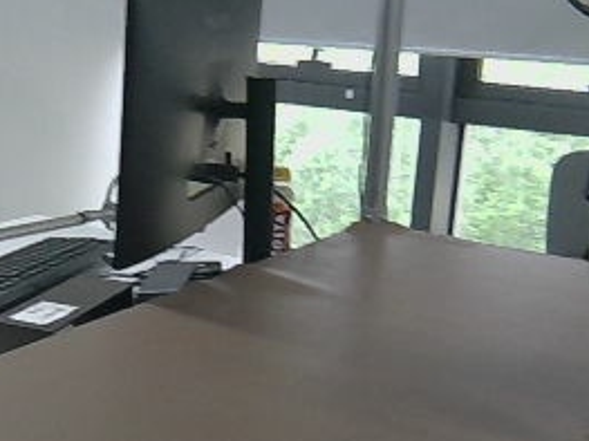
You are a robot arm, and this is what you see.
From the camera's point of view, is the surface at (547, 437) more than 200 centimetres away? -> no
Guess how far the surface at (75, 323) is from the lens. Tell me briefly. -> The surface at (75, 323) sits 118.4 centimetres from the camera.
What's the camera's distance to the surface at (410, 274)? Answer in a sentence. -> The camera is separated from the surface at (410, 274) by 134.9 centimetres.
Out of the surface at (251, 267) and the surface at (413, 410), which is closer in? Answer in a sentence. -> Comparing the surface at (251, 267) with the surface at (413, 410), the nearer to the camera is the surface at (413, 410).
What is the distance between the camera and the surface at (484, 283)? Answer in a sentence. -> Looking through the camera, the surface at (484, 283) is about 133.9 centimetres away.
